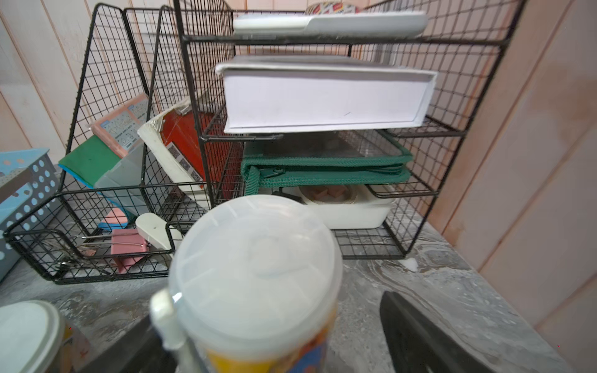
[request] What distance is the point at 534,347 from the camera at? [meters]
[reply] 0.180
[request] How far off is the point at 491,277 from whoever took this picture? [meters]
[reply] 0.274
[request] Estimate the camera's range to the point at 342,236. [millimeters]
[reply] 278
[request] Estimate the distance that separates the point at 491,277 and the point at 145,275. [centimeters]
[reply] 43.1
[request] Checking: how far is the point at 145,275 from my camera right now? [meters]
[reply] 0.239
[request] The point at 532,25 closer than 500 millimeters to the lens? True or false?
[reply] true
